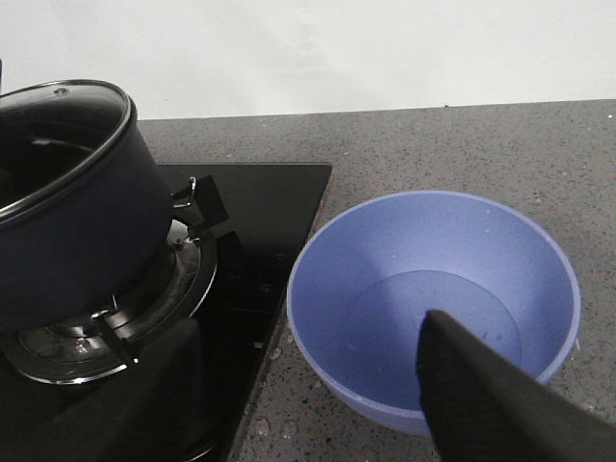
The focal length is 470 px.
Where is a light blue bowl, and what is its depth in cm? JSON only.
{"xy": [405, 254], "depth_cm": 31.8}
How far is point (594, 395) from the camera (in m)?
0.261
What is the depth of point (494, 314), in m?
0.291
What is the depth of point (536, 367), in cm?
23.2
